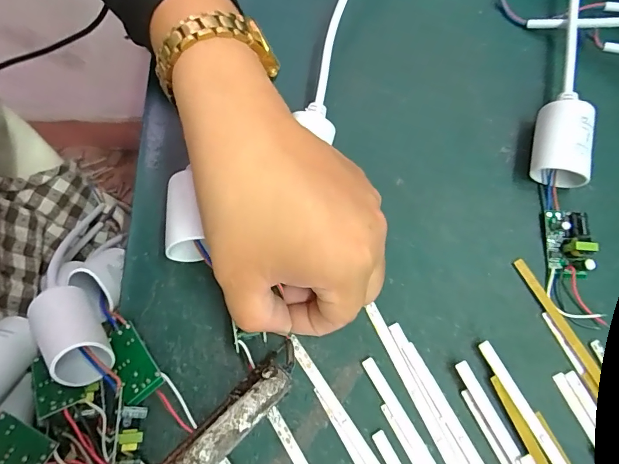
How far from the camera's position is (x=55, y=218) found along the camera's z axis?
306mm

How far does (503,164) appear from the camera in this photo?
242 millimetres

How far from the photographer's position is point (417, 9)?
0.282 m

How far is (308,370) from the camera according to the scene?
21.0cm

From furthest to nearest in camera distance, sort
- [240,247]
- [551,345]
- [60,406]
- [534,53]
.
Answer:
[534,53], [551,345], [60,406], [240,247]

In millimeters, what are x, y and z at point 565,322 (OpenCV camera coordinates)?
(134, 47, 214)

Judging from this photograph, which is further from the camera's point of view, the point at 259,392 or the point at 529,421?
the point at 529,421

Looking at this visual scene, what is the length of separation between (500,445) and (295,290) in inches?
4.84

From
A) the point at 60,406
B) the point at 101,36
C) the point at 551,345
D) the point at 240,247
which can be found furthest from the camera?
the point at 101,36

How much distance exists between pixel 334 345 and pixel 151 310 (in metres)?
0.100

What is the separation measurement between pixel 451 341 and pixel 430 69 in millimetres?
173

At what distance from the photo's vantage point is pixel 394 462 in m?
0.197

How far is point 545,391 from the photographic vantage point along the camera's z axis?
0.206 metres

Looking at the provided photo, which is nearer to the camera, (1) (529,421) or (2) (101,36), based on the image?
(1) (529,421)

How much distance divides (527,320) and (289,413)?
134mm

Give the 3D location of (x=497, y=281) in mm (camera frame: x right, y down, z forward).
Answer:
(102, 27, 222)

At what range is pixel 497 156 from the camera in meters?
0.243

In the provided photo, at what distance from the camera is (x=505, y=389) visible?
202mm

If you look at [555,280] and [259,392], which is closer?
[259,392]

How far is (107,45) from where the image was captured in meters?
0.816

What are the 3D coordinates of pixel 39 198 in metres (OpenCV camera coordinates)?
(-0.194, -0.024, 0.292)

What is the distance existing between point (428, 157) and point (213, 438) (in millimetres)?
186

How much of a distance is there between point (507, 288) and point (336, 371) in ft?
0.337
